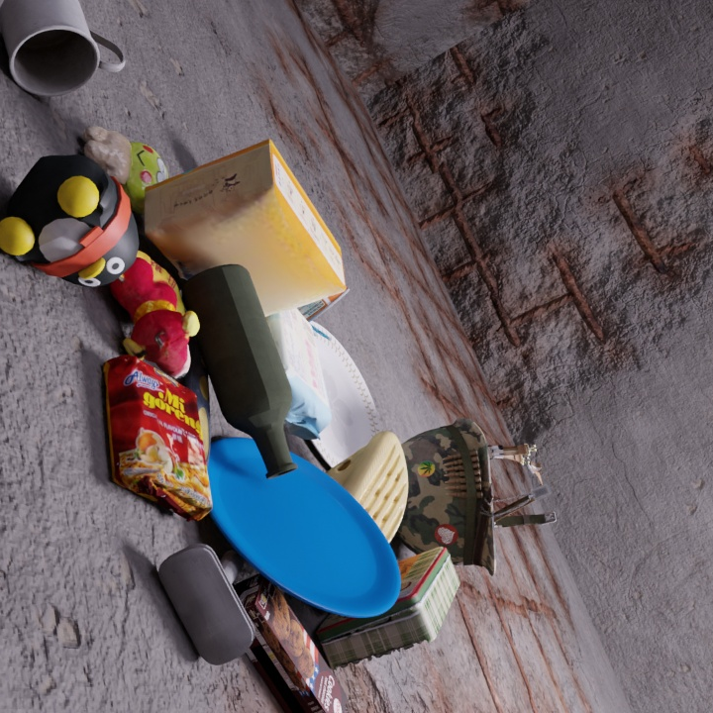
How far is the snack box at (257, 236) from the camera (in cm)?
95.5
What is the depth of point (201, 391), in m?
0.88
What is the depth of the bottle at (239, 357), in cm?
87.9
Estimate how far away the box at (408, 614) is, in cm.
95.2
